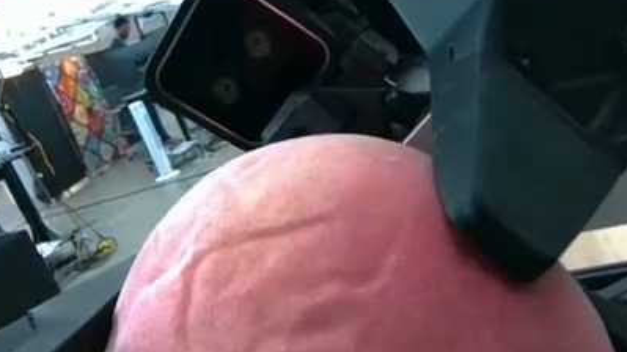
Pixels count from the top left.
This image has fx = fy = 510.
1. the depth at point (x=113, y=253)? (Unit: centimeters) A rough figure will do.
367cm.
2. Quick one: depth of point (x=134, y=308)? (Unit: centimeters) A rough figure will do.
7cm.
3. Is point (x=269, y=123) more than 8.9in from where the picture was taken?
No.
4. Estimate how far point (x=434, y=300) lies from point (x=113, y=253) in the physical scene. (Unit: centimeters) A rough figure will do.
395cm.
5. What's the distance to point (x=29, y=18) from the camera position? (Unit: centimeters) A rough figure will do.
501cm.
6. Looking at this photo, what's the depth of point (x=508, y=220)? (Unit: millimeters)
70mm.
